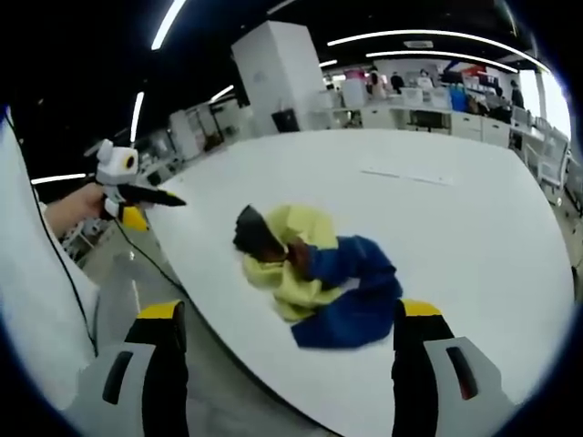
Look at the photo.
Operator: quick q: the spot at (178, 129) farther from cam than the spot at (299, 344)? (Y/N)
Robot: Y
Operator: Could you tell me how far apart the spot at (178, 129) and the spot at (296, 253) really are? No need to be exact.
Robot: about 681 cm
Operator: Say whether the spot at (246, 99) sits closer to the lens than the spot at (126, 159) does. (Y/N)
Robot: N
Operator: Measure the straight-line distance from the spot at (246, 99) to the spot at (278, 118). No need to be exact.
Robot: about 125 cm
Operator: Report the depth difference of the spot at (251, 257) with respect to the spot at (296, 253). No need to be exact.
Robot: about 10 cm
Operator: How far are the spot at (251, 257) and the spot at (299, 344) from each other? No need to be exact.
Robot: about 19 cm
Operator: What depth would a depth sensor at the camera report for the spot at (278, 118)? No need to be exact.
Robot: about 251 cm
